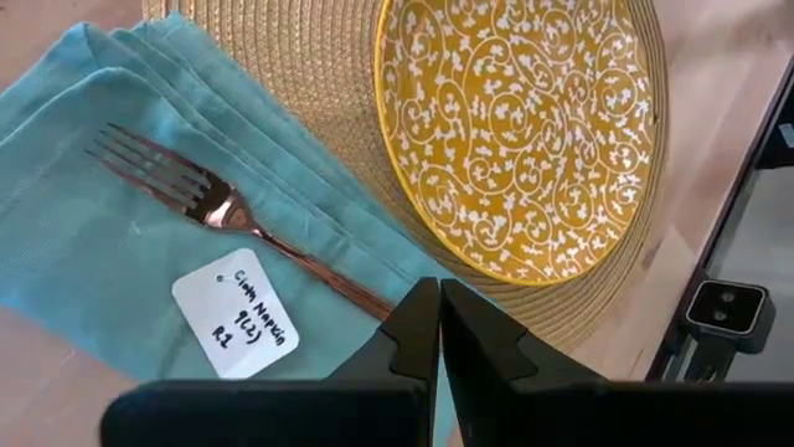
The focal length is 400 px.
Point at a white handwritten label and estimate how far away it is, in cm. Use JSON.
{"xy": [225, 293], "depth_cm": 17.2}
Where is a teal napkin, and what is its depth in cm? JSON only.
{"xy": [97, 247], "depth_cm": 15.1}
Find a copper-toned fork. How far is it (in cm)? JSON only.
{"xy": [164, 174], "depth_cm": 16.2}
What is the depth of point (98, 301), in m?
0.150
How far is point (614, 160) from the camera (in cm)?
28.1
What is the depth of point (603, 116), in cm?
28.1
